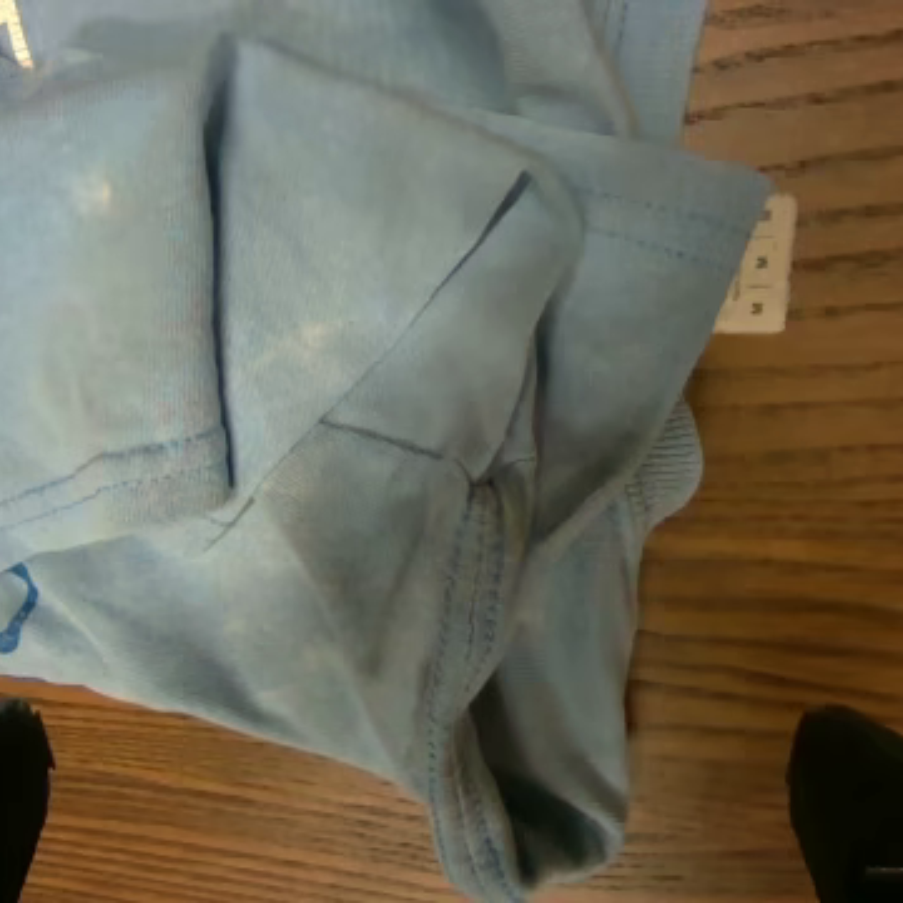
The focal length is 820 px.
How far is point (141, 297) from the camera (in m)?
0.158
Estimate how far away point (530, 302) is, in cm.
13.9
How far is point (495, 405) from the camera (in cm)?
14.0
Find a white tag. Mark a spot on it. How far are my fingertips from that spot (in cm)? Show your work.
Where the fingertips would meet: pixel (414, 747), depth ≈ 9.5 cm
White tag: pixel (761, 287), depth ≈ 15.8 cm
Forward = object depth - fingertip depth = 15.8 - 9.5 = 6.3 cm
Right of the fingertips ≈ 6.7 cm
Down from the fingertips ≈ -6.6 cm
Straight-line distance = √(forward² + right² + down²) = √(6.3² + 6.7² + (-6.6)²) = 11.3 cm
